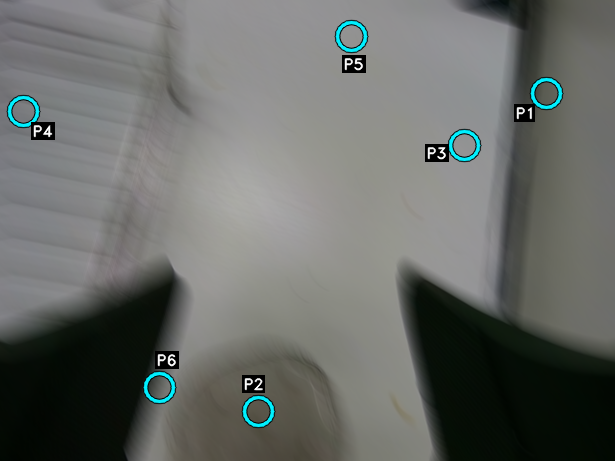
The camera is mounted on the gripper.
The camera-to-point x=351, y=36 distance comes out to 40.9 cm.
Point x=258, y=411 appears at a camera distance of 33.6 cm.
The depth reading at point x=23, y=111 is 35.5 cm.
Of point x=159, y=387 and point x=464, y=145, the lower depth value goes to point x=159, y=387.
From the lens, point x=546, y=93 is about 41.2 cm away.
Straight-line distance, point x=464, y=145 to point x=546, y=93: 11.2 cm.
